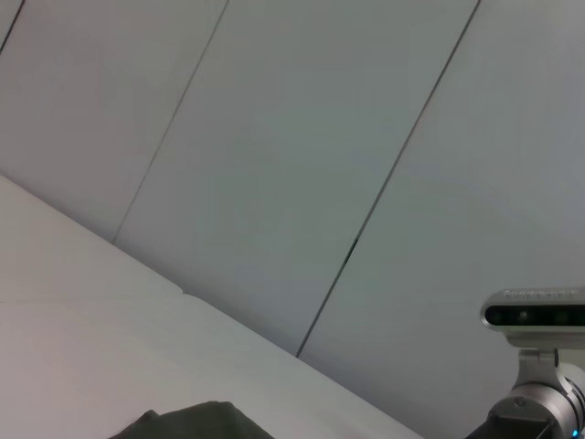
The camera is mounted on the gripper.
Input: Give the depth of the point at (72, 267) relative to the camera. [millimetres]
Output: About 742 millimetres from the camera.
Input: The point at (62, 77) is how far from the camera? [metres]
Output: Looks like 1.059 metres.
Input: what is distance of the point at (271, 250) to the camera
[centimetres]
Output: The depth is 92.5 centimetres.
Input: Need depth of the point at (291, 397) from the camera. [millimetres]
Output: The depth is 668 millimetres.
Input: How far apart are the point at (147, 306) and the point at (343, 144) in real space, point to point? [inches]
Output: It's about 15.8 inches.
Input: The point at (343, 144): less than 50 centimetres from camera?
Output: No.
